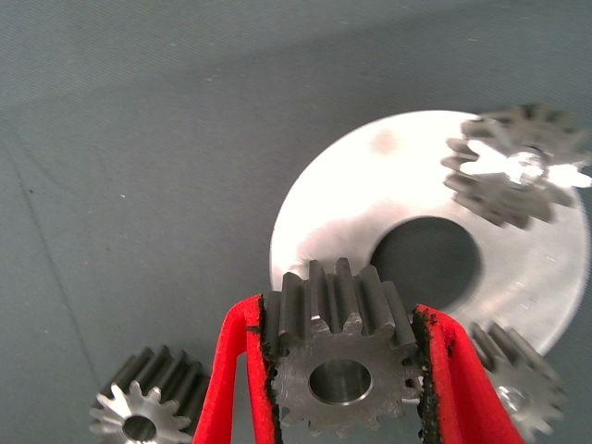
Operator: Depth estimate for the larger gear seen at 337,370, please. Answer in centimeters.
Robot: 9.1 cm
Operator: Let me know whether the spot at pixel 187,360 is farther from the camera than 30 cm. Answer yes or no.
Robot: No
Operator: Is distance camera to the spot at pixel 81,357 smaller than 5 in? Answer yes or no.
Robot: No
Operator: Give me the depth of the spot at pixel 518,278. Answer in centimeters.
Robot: 16.4 cm
